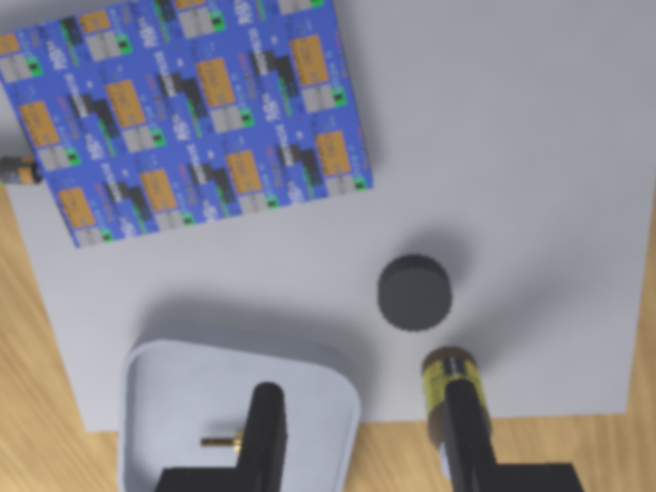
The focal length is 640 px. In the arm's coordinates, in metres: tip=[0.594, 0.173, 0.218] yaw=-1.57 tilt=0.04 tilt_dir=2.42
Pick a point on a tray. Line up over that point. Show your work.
Tray: at (216, 406)
Going straight down, the gripper lands at: (369, 105)
Error right in the image ≈ -0.125 m
Error up in the image ≈ -0.238 m
Image right, in the arm's axes = (cos(yaw), sin(yaw)) = (cos(-1.57), sin(-1.57)) = (0.001, -1.000)
Image up, in the arm's axes = (-sin(yaw), cos(yaw)) = (1.000, 0.001)
Move = error right × image right + error up × image up = -0.125 × (0.001, -1.000) + (-0.238) × (1.000, 0.001) = (-0.238, 0.125) m
Target = tip + move = (0.594, 0.173) + (-0.238, 0.125) = (0.356, 0.298) m
Distance to move = √((-0.238)² + 0.125²) = 0.269 m
Lined up before the move (within 0.02 m)? 0.269 ≥ 0.02, so no
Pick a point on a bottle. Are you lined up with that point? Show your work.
Bottle: at (434, 379)
Going straight down, the gripper lands at: (369, 105)
Error right in the image ≈ 0.043 m
Error up in the image ≈ -0.187 m
Image right, in the arm's axes = (cos(yaw), sin(yaw)) = (cos(-1.57), sin(-1.57)) = (0.001, -1.000)
Image up, in the arm's axes = (-sin(yaw), cos(yaw)) = (1.000, 0.001)
Move = error right × image right + error up × image up = 0.043 × (0.001, -1.000) + (-0.187) × (1.000, 0.001) = (-0.187, -0.043) m
Target = tip + move = (0.594, 0.173) + (-0.187, -0.043) = (0.407, 0.130) m
Distance to move = √((-0.187)² + (-0.043)²) = 0.192 m
Lined up (within 0.02 m)? 0.192 ≥ 0.02, so no
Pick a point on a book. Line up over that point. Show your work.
Book: at (189, 104)
Going straight down, the gripper lands at: (369, 105)
Error right in the image ≈ -0.111 m
Error up in the image ≈ 0.006 m
Image right, in the arm's axes = (cos(yaw), sin(yaw)) = (cos(-1.57), sin(-1.57)) = (0.001, -1.000)
Image up, in the arm's axes = (-sin(yaw), cos(yaw)) = (1.000, 0.001)
Move = error right × image right + error up × image up = -0.111 × (0.001, -1.000) + 0.006 × (1.000, 0.001) = (0.006, 0.111) m
Target = tip + move = (0.594, 0.173) + (0.006, 0.111) = (0.600, 0.284) m
Distance to move = √(0.006² + 0.111²) = 0.111 m
Lined up before the move (within 0.02 m)? 0.111 ≥ 0.02, so no
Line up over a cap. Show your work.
Cap: at (414, 292)
Going straight down, the gripper lands at: (369, 105)
Error right in the image ≈ 0.028 m
Error up in the image ≈ -0.124 m
Image right, in the arm's axes = (cos(yaw), sin(yaw)) = (cos(-1.57), sin(-1.57)) = (0.001, -1.000)
Image up, in the arm's axes = (-sin(yaw), cos(yaw)) = (1.000, 0.001)
Move = error right × image right + error up × image up = 0.028 × (0.001, -1.000) + (-0.124) × (1.000, 0.001) = (-0.124, -0.028) m
Target = tip + move = (0.594, 0.173) + (-0.124, -0.028) = (0.470, 0.145) m
Distance to move = √((-0.124)² + (-0.028)²) = 0.127 m
Lined up before the move (within 0.02 m)? 0.127 ≥ 0.02, so no
